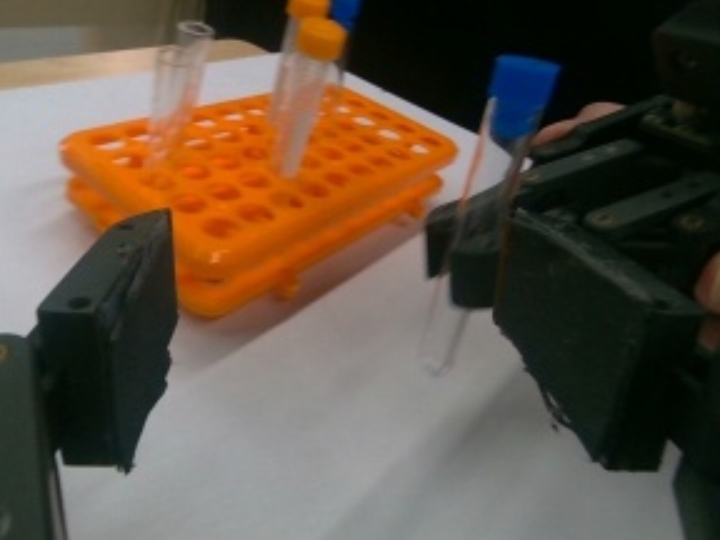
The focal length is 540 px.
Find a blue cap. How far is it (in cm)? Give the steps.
Position in the image: (523, 73)
Endpoints: (508, 142), (529, 57)
Apparent size = √((529 − 508)² + (142 − 57)²) = 88 px
Actual size ≈ 2.4 cm
Distance from the camera = focal length × actual size ÷ apparent size = 540 × 2.4 ÷ 88 = 14.7 cm
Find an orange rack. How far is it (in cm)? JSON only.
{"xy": [261, 221], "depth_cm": 26.2}
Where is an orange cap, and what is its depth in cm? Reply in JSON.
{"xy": [321, 33], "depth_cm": 23.9}
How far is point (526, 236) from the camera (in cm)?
9.3
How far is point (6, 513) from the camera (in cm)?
4.8
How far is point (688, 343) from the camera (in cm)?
6.8
